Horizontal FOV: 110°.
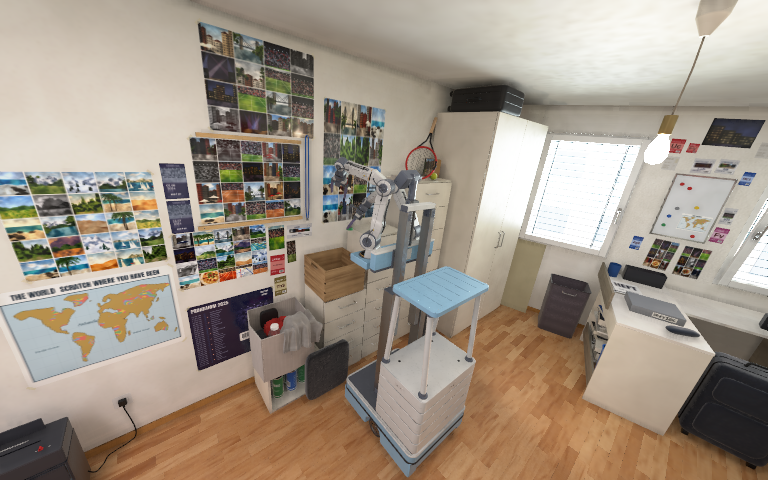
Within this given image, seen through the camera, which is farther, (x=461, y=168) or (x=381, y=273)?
(x=461, y=168)

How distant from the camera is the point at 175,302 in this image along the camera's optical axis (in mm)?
1608

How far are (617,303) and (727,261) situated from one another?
1.21 meters

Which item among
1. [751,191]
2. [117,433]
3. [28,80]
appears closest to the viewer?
[28,80]

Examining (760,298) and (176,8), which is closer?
(176,8)

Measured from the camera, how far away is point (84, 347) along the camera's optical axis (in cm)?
140.1

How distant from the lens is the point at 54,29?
1.05 meters

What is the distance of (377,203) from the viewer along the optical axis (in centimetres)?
151.7

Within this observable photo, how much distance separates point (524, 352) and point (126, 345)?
3161 mm

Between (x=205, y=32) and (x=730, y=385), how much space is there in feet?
12.43

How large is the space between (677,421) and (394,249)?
8.890 ft

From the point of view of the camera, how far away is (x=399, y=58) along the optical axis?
1.81 meters

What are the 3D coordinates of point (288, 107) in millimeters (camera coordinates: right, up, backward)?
(-592, 822, -1677)

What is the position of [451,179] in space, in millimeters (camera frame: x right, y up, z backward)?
(628, 563, -2514)

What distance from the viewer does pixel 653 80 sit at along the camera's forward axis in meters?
1.77

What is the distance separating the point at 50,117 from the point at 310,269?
141.7 centimetres

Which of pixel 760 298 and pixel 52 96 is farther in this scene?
pixel 760 298

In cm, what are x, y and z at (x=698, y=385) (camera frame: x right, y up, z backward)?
(231.3, -107.0, -198.7)

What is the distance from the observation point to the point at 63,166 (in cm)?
116.7

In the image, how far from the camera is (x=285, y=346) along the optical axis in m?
1.73

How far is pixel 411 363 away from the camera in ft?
5.39

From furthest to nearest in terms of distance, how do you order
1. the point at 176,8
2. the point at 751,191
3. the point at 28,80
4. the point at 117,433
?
1. the point at 751,191
2. the point at 117,433
3. the point at 176,8
4. the point at 28,80

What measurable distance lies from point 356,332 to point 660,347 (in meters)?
2.20
